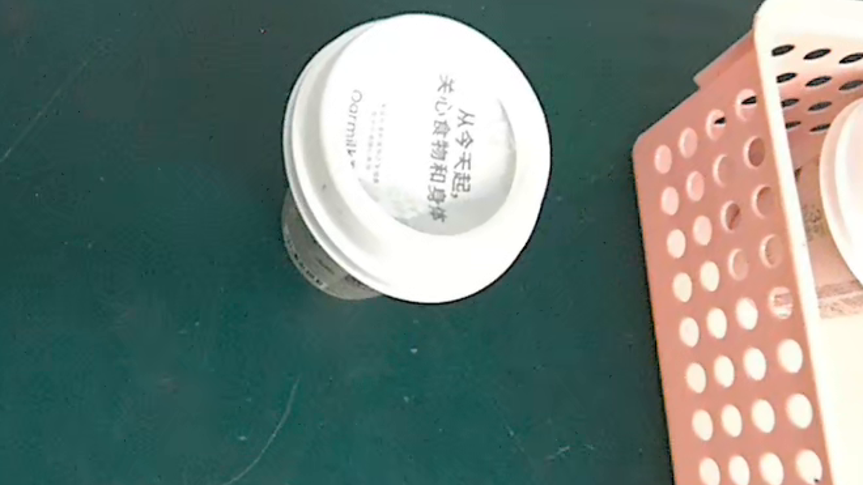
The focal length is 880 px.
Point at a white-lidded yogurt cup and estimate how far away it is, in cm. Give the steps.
Position in the image: (417, 149)
Endpoints: (416, 13), (416, 301)
Size in the image = 301 - 13 = 288 px
Real size ~ 7.2 cm
Distance from the camera = focal length * real size / size in the image = 880 * 7.2 / 288 = 22.0 cm
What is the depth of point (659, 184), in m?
0.31
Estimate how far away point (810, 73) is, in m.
0.30
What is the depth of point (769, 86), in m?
0.26
